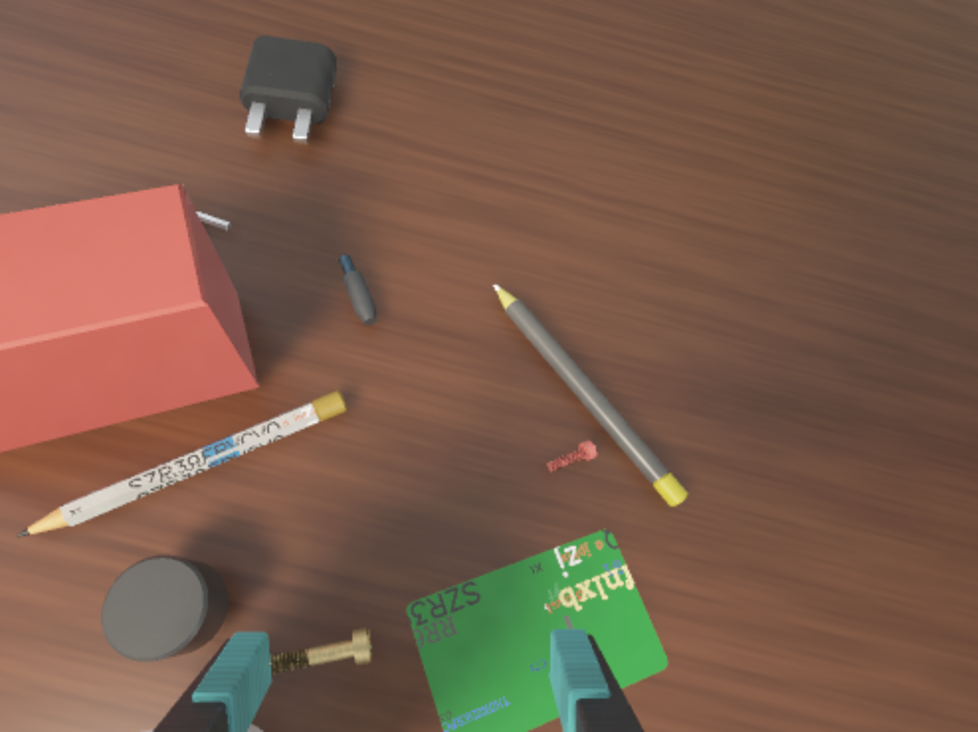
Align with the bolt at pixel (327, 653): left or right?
left

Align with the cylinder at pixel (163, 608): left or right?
left

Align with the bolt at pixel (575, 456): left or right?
right

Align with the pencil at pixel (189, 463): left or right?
left

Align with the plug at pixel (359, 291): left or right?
left

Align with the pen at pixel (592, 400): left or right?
right

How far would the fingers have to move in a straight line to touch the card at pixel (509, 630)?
9.5 cm

